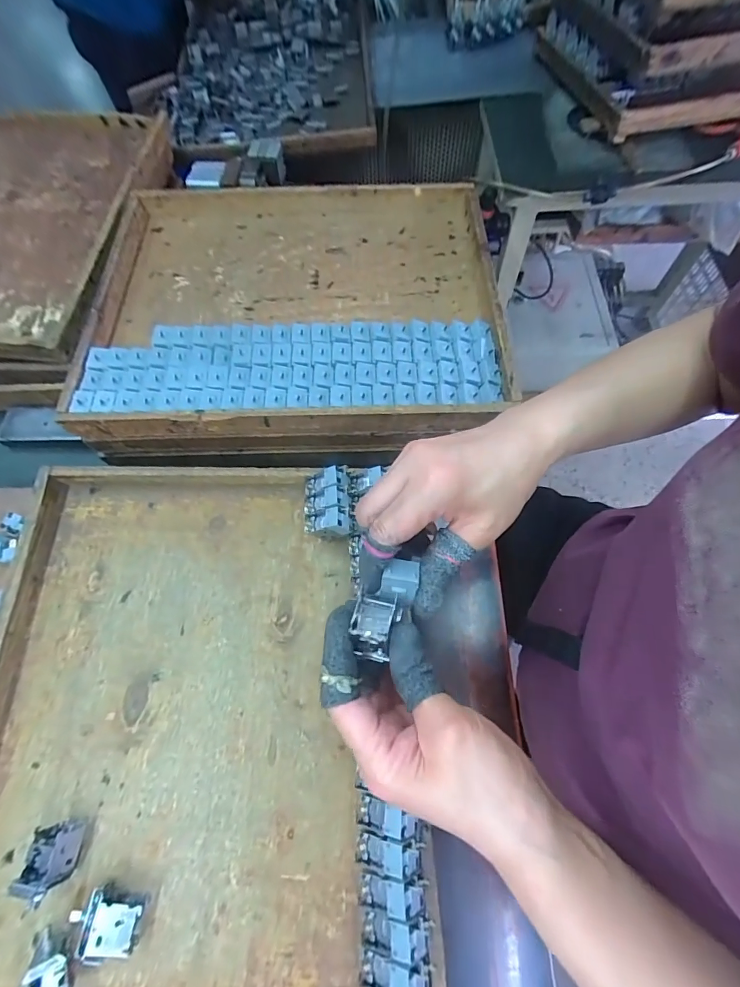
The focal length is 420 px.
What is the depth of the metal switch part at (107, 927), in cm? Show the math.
Endpoints: (99, 888), (99, 965)
Actual span ≈ 6.1 cm
Span in pixels = 965 - 888 = 77 px
Distance from the camera = focal length * actual span / span in pixels = 420 * 6.1 / 77 = 33.3 cm
